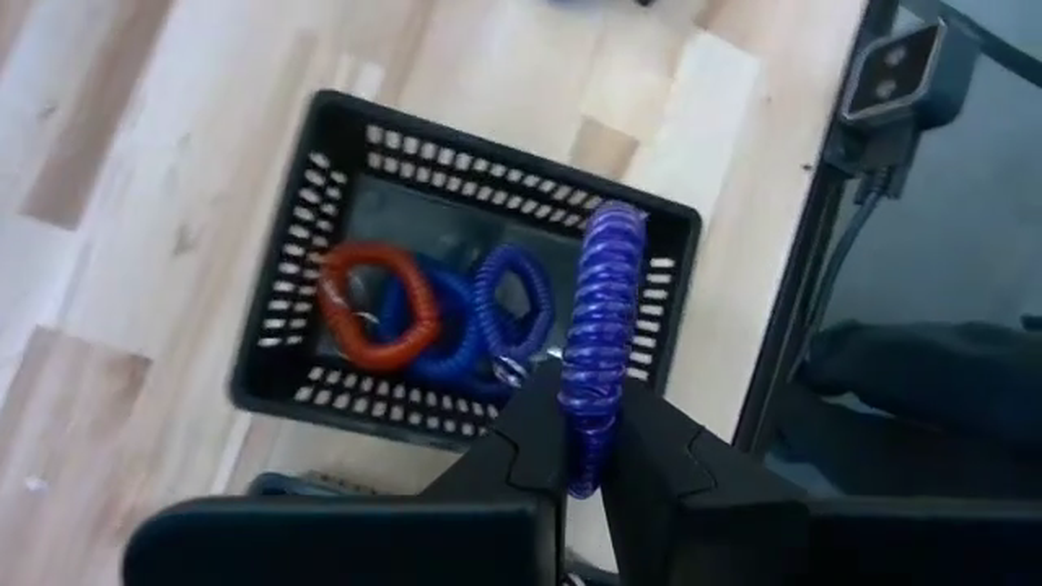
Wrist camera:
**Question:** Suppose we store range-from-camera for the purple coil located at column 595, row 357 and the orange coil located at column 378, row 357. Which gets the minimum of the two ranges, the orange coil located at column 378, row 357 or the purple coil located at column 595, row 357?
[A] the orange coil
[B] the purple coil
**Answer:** [B]

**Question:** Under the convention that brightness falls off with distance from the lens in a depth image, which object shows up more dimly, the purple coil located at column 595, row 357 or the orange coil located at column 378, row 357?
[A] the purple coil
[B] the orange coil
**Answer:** [B]

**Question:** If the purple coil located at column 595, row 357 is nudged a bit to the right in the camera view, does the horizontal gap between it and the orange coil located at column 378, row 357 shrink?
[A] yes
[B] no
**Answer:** [B]

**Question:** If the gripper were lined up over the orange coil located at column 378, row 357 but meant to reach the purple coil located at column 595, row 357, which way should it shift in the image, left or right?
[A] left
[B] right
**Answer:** [B]

